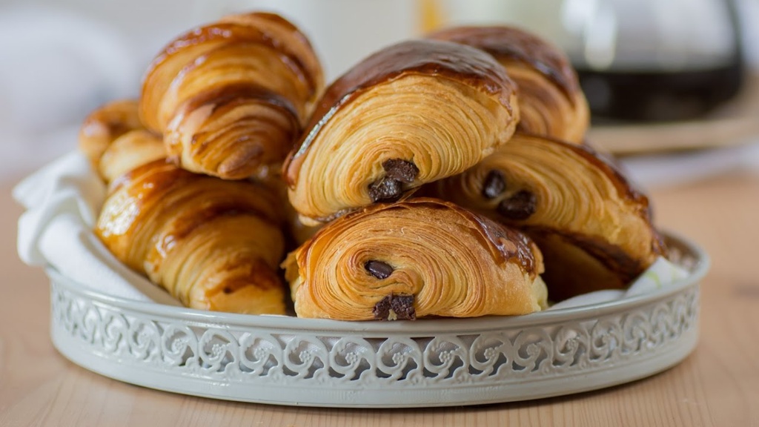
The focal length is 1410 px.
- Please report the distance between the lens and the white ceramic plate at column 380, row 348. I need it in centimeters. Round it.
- Maybe 50 cm.
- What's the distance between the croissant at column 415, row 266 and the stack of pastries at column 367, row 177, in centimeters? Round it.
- It's about 4 cm.
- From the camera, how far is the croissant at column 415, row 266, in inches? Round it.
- Roughly 20 in.
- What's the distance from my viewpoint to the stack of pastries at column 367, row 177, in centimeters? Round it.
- I'd estimate 51 cm.
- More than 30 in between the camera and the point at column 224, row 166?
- No.
